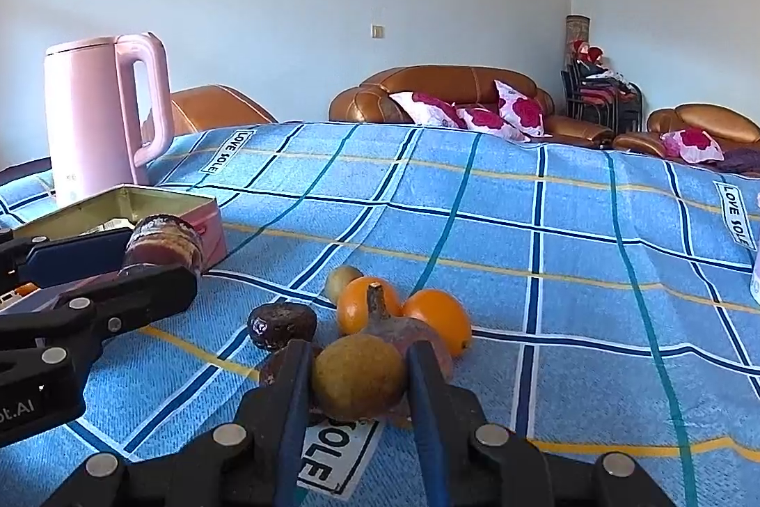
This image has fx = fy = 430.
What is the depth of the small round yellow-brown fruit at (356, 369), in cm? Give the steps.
Real span ≈ 2.3 cm
Endpoints: (351, 334), (365, 418)
Span in the image = √((365 - 351)² + (418 - 334)²) = 85 px
Distance = focal length · real span / span in the image = 430 · 2.3 / 85 = 11.6 cm
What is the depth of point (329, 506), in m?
0.137
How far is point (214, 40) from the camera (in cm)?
219.9
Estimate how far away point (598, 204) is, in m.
0.369
